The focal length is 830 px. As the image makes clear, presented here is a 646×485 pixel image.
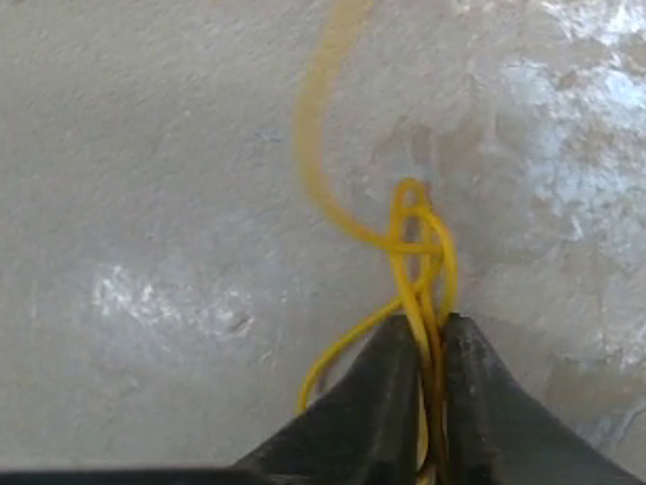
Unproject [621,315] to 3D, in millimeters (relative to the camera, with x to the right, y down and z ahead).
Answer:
(56, 14, 148)

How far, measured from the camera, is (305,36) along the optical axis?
150 mm

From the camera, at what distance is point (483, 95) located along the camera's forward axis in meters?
0.146

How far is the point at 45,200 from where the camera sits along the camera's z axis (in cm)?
16.3

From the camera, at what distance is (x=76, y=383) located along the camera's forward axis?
167mm

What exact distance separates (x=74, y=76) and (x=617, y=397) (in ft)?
0.385

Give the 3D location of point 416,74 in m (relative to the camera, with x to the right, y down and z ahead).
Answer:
(0.017, -0.030, 0.148)

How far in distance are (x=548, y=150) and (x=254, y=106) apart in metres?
0.054

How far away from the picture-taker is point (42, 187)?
163 millimetres

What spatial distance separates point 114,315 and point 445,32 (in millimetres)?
82

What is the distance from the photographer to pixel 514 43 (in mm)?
144

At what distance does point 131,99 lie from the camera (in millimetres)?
157

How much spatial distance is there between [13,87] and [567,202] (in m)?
0.104

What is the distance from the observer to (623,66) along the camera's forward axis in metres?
0.142

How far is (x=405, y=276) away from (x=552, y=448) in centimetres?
7.1

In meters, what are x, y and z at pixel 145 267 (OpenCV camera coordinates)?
(-0.033, 0.005, 0.162)

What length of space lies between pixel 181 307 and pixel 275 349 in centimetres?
2.0

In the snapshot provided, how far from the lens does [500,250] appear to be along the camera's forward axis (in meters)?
0.150
